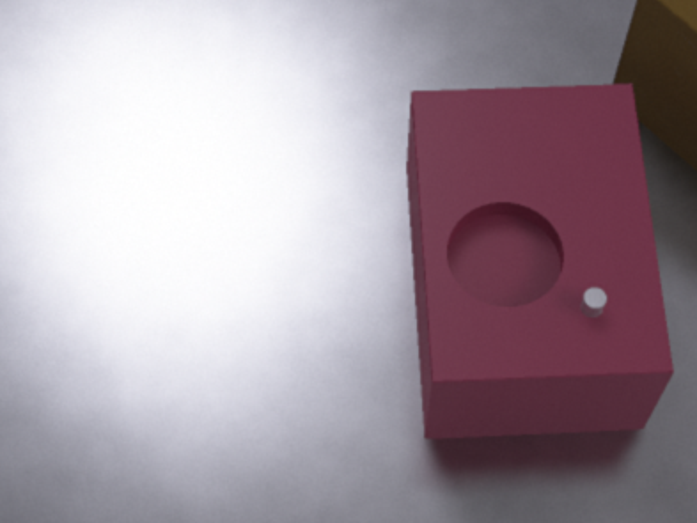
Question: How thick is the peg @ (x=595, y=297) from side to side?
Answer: 0.8 cm

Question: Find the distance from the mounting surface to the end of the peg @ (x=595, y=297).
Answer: 0.8 cm

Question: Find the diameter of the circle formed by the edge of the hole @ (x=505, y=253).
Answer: 4.1 cm

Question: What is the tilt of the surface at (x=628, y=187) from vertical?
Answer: 90°

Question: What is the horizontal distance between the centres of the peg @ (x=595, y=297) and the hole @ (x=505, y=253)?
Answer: 3.6 cm

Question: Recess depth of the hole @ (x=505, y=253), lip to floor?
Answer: 0.9 cm

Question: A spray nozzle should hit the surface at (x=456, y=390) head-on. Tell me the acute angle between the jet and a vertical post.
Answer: 90°

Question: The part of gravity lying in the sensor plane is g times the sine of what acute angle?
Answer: 26°

